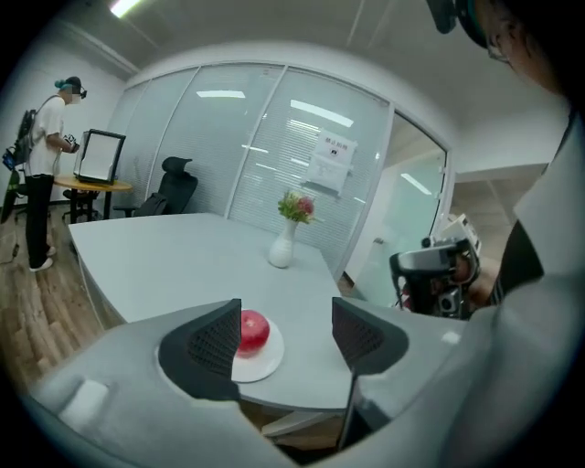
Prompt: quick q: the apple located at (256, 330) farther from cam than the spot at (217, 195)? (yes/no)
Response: No

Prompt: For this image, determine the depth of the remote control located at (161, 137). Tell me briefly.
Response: This image doesn't seem to have a remote control in it.

